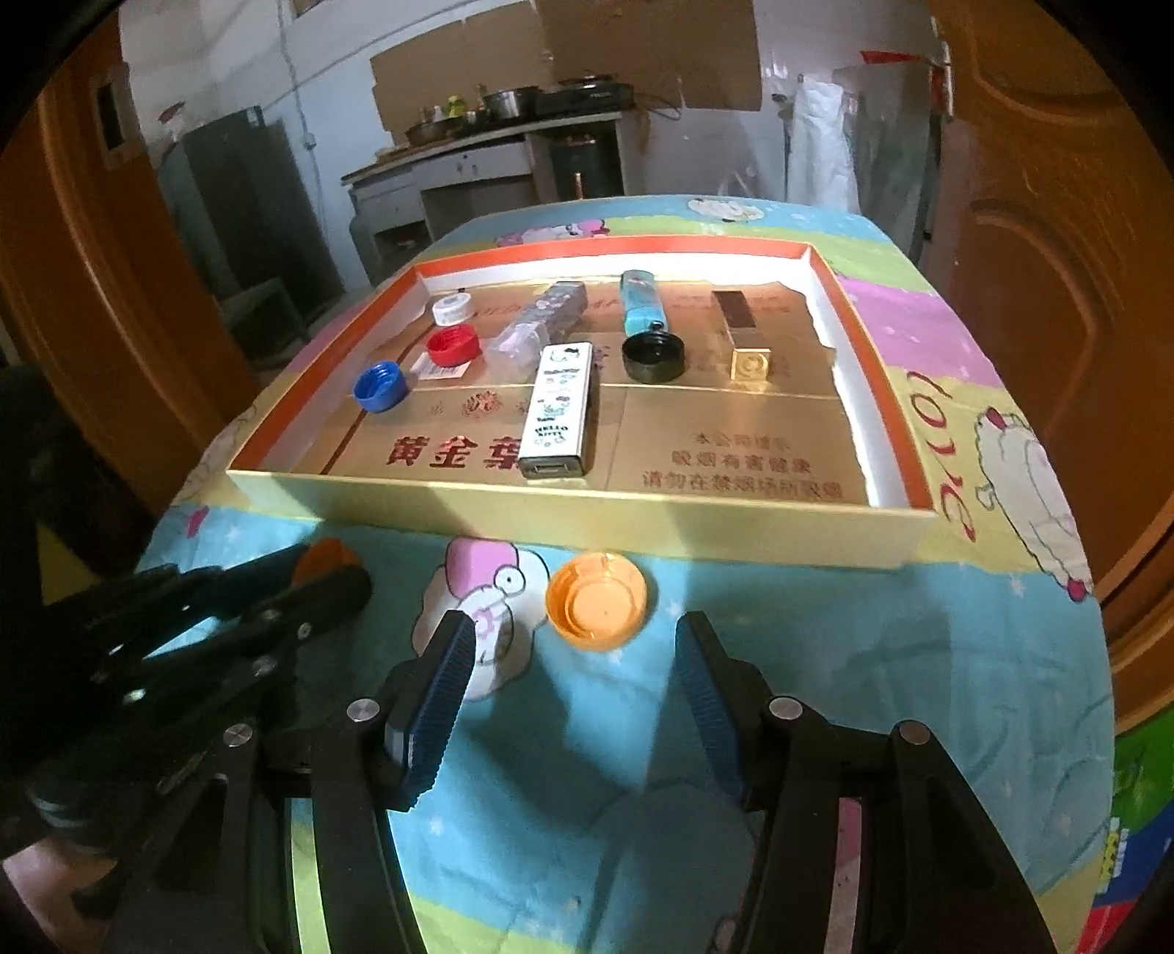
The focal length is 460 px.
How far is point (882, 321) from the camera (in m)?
0.23
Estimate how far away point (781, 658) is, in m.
0.12
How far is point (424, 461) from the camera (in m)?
0.20
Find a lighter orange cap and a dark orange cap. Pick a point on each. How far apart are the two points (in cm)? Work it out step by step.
Lighter orange cap: at (596, 600), depth: about 13.7 cm
Dark orange cap: at (323, 555), depth: about 15.4 cm
Gap in the image plane: about 10.4 cm
Depth gap = 15.4 - 13.7 = 1.7 cm
Distance = sqrt(gap in the image plane^2 + depth gap^2) = sqrt(10.4^2 + 1.7^2) = 10.5 cm
